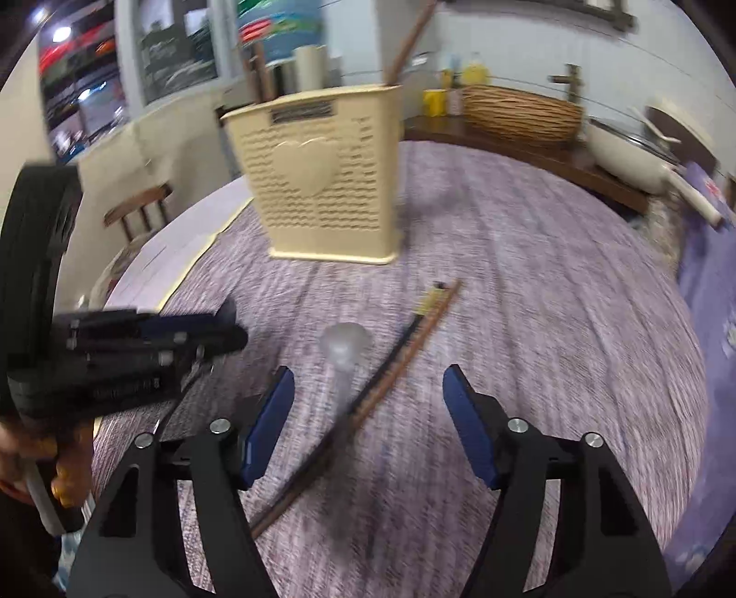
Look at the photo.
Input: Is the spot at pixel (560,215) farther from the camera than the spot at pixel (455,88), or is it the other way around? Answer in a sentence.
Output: Of the spot at pixel (560,215) and the spot at pixel (455,88), the camera is farther from the spot at pixel (455,88).
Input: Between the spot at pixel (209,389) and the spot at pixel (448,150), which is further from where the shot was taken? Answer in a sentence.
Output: Of the spot at pixel (448,150) and the spot at pixel (209,389), the more distant from the viewpoint is the spot at pixel (448,150).
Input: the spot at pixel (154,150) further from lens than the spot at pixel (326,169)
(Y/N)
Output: Y
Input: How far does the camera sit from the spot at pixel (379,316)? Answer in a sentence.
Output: Relative to the camera, the spot at pixel (379,316) sits at a depth of 215 millimeters.
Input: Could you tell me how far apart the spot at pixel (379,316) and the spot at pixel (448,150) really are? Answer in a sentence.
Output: In the real scene, the spot at pixel (379,316) and the spot at pixel (448,150) are separated by 459 millimeters, point to point.
